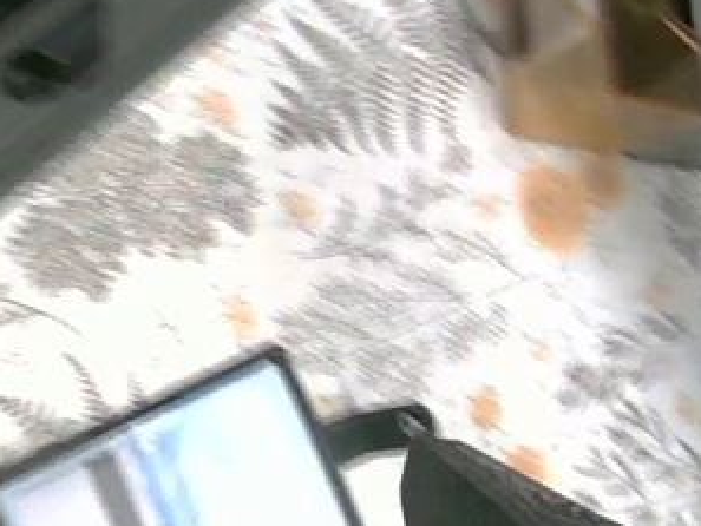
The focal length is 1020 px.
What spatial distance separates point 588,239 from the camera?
0.57m

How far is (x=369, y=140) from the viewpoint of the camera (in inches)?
19.86

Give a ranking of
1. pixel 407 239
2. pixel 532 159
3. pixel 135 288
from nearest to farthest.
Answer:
1. pixel 135 288
2. pixel 407 239
3. pixel 532 159

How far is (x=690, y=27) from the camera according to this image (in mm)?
565

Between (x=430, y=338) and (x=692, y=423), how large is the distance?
17.1cm

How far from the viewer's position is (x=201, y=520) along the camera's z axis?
0.40 meters

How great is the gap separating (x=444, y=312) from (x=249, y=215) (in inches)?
4.35

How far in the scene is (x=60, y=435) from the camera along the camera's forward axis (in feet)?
1.26

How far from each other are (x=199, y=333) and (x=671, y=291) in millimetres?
286

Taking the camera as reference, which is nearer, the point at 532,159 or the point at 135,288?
the point at 135,288

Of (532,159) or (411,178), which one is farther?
(532,159)

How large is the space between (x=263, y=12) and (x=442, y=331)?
0.17 meters

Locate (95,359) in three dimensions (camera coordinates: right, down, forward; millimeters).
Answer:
(-103, 39, 398)

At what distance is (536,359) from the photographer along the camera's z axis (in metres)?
0.53

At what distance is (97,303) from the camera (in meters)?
0.41

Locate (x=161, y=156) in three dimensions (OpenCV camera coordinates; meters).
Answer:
(-0.083, -0.046, 0.439)

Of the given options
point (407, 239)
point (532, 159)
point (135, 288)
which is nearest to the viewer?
point (135, 288)

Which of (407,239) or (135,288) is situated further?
(407,239)

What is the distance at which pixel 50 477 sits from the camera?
14.48 inches

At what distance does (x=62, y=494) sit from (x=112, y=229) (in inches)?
4.44

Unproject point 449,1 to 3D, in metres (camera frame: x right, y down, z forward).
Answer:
(0.047, -0.134, 0.555)

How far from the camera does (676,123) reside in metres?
0.55

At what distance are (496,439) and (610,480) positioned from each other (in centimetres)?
7.2
